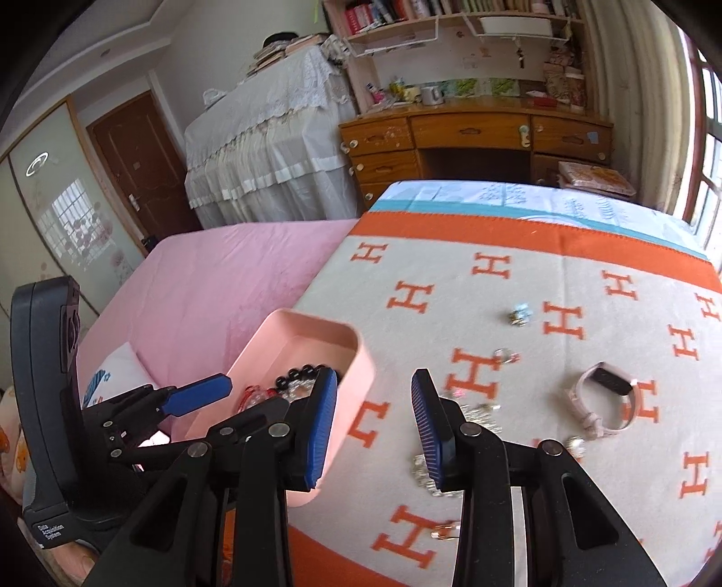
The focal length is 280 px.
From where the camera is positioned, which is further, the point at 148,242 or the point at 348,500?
the point at 148,242

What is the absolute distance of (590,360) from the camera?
0.650ft

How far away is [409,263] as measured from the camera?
0.36 meters

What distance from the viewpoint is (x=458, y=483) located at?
0.07m

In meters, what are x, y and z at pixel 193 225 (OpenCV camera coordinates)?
(-2.111, -0.997, 2.613)

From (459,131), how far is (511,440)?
1.12 m

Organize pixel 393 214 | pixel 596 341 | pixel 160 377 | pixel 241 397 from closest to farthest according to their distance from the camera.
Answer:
pixel 596 341 < pixel 241 397 < pixel 393 214 < pixel 160 377

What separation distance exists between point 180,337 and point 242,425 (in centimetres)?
69.7

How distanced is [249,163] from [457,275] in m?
1.54

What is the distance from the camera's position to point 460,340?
10.21 inches

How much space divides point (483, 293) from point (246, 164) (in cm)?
161.0

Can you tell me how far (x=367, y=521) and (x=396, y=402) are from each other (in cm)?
10.9

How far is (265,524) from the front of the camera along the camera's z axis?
4.3 centimetres

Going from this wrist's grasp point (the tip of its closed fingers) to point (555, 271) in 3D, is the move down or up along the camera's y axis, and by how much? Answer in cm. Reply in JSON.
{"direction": "up", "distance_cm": 8.4}

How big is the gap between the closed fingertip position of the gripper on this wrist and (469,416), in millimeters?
121

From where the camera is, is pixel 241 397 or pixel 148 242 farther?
pixel 148 242

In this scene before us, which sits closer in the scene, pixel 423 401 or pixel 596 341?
pixel 423 401

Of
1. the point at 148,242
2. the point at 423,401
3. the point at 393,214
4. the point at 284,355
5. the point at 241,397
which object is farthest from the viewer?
the point at 148,242

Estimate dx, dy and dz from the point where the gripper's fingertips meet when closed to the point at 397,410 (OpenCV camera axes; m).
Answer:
(0.019, 0.051, 0.101)

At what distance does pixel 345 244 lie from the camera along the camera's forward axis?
1.418 feet

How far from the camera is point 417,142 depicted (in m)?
1.02

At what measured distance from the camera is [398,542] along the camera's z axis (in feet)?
0.50

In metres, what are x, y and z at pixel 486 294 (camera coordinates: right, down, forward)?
(0.125, -0.017, 0.288)

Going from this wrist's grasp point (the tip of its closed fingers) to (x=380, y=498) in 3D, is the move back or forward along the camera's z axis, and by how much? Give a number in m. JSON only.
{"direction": "forward", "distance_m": 0.052}

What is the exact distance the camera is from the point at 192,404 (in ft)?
0.51

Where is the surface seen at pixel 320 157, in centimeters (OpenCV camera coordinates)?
(-26.6, -75.6, 119.7)

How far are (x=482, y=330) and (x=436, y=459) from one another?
0.685 ft
